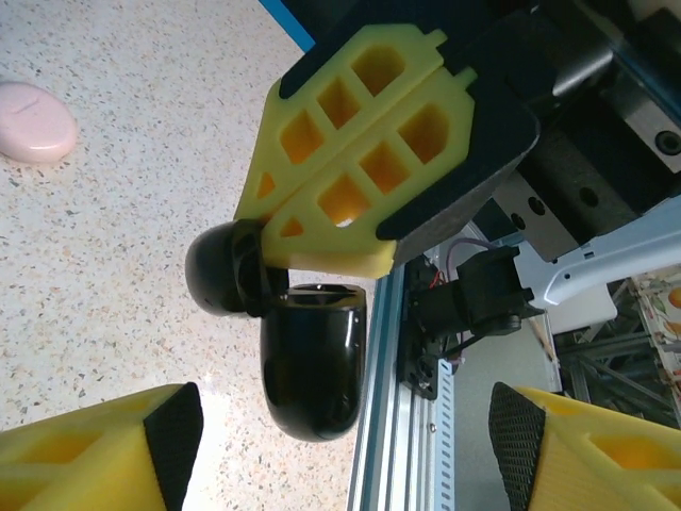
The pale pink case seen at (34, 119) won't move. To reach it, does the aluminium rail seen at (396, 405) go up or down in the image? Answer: up
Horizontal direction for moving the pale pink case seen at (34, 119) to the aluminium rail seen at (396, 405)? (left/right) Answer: right
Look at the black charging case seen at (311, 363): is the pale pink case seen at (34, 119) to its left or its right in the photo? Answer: left
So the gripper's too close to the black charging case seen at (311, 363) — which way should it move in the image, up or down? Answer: down
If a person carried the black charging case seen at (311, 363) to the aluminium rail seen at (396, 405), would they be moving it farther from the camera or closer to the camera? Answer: farther
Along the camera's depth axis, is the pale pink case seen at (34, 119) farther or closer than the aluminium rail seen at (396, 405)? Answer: closer
